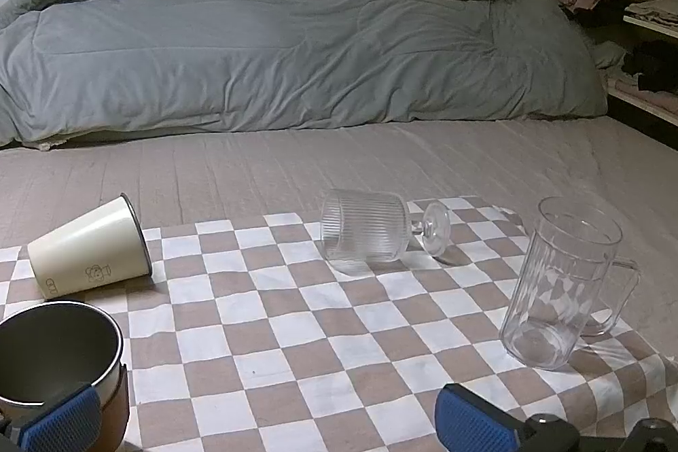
### How wide do my fingers need to spread to hold the cream cup located at (89, 249) in cm? Just the number.
6.8

### From where the camera stands, is the grey duvet or the steel cup located at (51, 372) closer?
steel cup

### How far from the camera would you say the cream cup located at (89, 249) is in cm? Just the number.
43.9

### I need the actual distance from the grey duvet located at (269, 57) to the checkered cloth located at (269, 357), not the on-screen one. [cm] Just the number.
89.1

